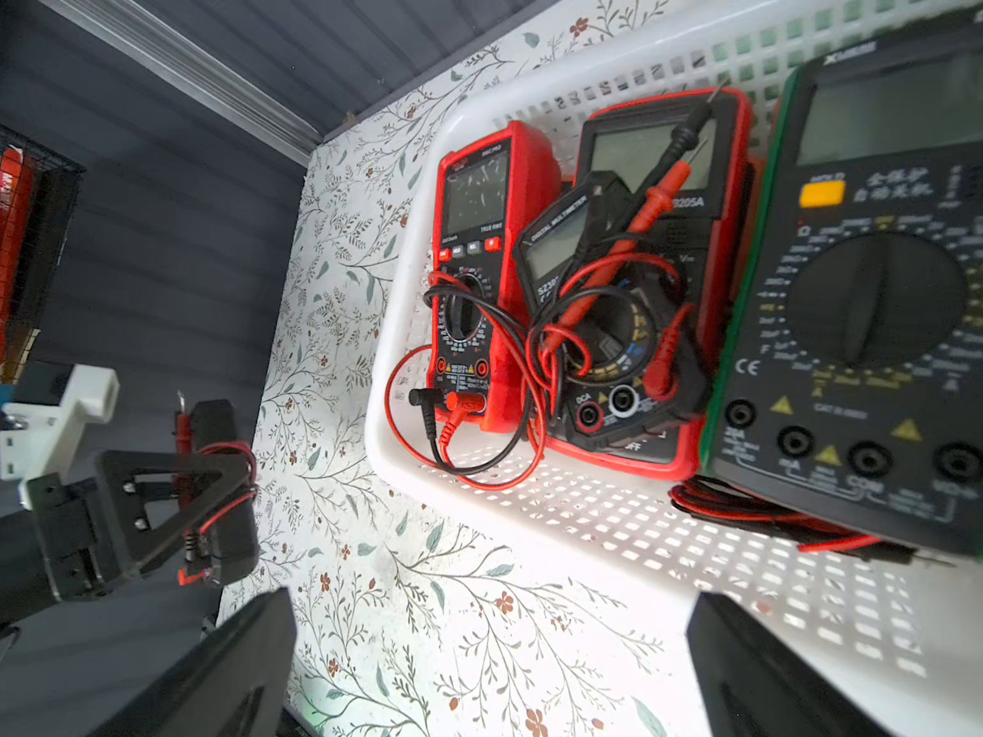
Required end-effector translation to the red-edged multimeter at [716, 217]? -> 4.2 inches to the right / 2.3 inches up / 6.2 inches forward
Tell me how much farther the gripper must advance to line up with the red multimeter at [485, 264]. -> 8.0 inches
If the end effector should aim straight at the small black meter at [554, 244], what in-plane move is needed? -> 1.1 inches to the right / 1.8 inches up
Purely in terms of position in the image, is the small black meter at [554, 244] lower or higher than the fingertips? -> higher
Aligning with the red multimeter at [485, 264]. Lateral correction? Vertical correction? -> 0.3 inches to the left / 1.0 inches up
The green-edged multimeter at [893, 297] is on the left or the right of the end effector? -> right
